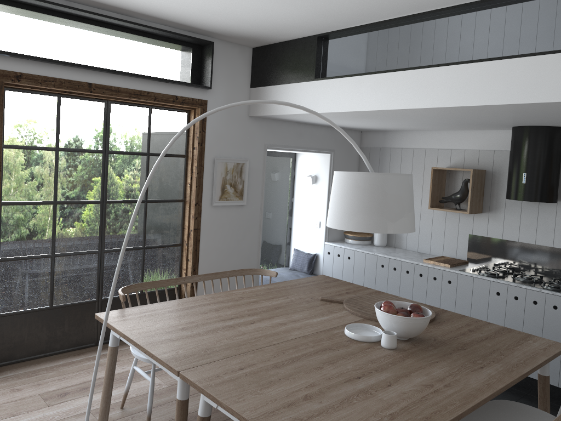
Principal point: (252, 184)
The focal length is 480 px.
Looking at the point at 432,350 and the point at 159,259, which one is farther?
the point at 159,259

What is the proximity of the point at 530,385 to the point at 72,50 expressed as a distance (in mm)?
4768

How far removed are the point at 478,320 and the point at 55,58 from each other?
3.62 metres

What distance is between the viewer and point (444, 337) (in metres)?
2.80

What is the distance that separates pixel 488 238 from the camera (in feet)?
16.4

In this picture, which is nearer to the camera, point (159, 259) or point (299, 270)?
point (159, 259)

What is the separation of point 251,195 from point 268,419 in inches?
133

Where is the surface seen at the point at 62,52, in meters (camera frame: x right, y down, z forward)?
(-1.51, -1.05, 3.85)

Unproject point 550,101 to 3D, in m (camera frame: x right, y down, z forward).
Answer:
(1.77, -0.49, 2.88)

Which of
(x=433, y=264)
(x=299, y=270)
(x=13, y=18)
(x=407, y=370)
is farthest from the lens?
(x=299, y=270)

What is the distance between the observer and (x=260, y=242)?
5.22 meters

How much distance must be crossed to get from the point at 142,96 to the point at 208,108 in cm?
70

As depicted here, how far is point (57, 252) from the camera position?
13.0ft

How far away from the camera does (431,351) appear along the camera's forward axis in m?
2.57

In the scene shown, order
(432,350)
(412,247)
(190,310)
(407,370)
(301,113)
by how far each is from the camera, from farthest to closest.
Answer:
(412,247) → (301,113) → (190,310) → (432,350) → (407,370)

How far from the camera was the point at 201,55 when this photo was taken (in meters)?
4.69

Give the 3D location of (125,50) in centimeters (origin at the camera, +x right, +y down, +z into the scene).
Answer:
(-110, -116, 419)

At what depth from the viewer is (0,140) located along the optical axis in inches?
137

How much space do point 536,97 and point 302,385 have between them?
2.21m

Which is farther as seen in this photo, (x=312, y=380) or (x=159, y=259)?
(x=159, y=259)

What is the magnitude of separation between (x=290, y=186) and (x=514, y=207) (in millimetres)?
2589

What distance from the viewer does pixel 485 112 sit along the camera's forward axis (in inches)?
140

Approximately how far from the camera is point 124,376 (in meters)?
3.70
